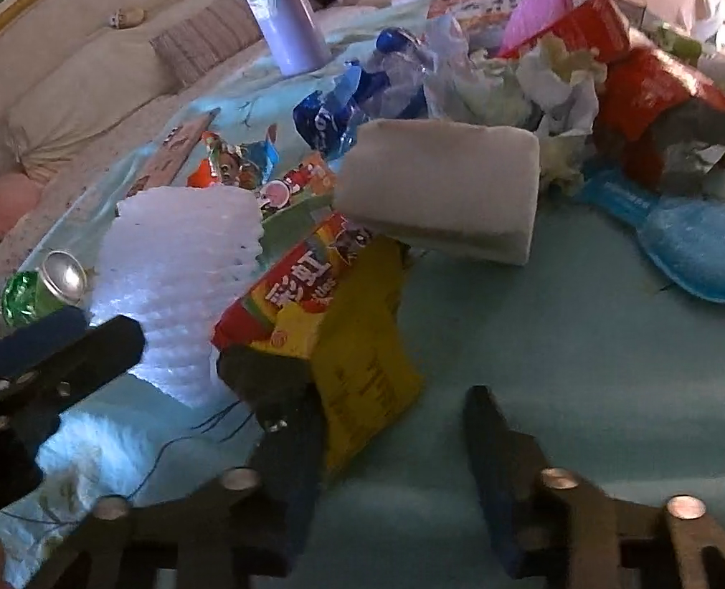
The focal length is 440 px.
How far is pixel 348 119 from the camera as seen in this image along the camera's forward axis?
263 millimetres

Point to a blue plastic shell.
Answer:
(700, 248)

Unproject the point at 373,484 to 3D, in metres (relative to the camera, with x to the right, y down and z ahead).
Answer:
(0.003, 0.056, 0.122)

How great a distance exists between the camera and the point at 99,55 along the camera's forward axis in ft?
4.899

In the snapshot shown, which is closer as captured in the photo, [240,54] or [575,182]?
[575,182]

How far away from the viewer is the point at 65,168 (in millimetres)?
1578

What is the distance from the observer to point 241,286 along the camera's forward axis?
0.520 feet

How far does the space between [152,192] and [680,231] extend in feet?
0.678

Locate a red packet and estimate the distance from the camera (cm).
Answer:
(663, 105), 12.9 cm

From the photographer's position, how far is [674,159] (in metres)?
0.145

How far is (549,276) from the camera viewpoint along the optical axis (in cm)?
15.4

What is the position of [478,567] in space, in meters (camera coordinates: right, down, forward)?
(0.029, 0.072, 0.096)

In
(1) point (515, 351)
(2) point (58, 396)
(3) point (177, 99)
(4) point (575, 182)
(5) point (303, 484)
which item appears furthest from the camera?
(3) point (177, 99)

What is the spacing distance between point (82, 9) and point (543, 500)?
2.348m

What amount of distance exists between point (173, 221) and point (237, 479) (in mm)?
109

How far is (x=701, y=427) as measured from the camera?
0.092 m

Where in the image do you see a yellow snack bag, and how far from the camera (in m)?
(355, 355), 0.122 m

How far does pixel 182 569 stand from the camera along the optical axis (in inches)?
2.19

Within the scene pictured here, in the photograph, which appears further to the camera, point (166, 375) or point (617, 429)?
point (166, 375)

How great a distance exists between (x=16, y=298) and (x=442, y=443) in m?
0.379
